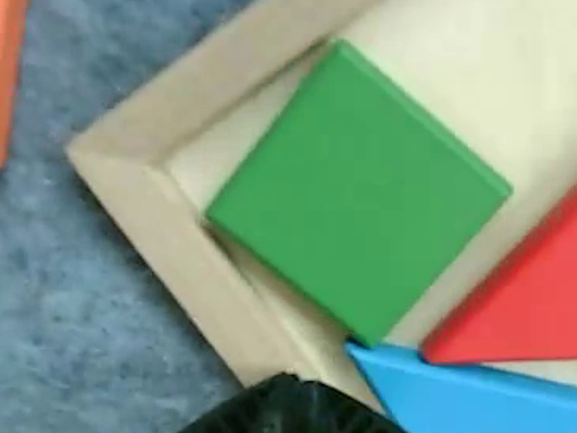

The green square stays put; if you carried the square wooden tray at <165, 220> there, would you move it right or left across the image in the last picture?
right
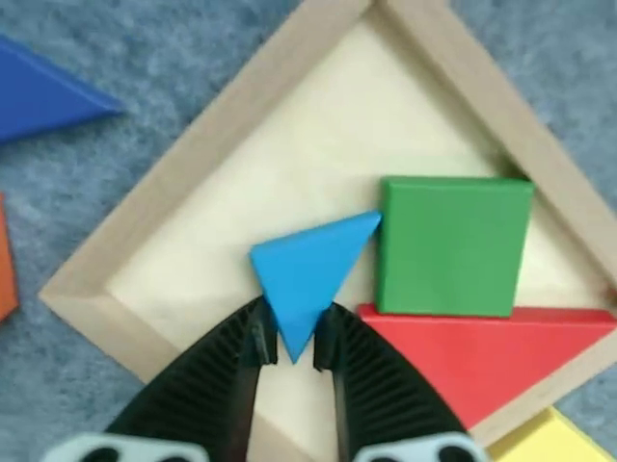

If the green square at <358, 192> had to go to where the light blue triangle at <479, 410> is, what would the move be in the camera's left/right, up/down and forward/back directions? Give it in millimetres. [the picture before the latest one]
right by 21 mm / down by 37 mm / forward by 10 mm
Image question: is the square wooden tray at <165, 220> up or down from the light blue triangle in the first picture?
up
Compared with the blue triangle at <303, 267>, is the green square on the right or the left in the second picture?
right
